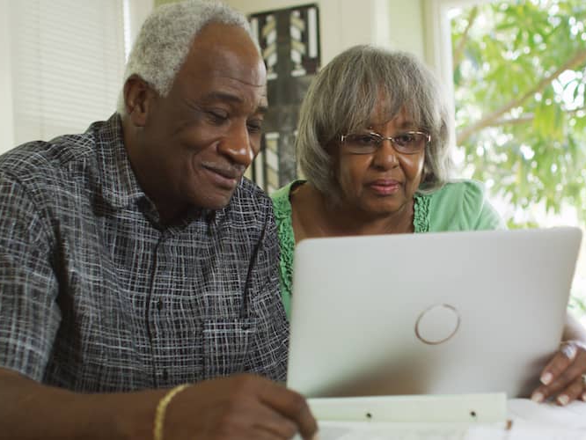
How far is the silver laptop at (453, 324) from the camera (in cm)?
90.4
